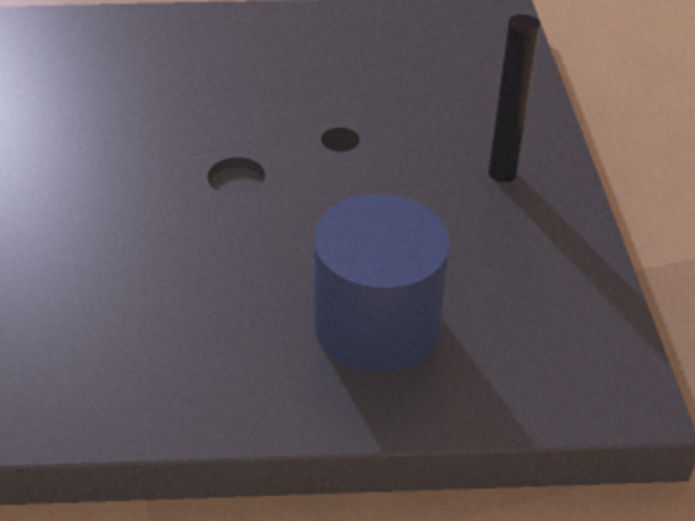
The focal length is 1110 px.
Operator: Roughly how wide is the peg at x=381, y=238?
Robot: Roughly 2.5 centimetres.
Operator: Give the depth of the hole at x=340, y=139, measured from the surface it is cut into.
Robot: Roughly 0.6 centimetres.
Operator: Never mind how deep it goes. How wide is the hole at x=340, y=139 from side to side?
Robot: Roughly 1.0 centimetres.
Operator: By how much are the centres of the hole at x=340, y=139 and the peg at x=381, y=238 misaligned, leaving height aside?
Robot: Roughly 6.0 centimetres.
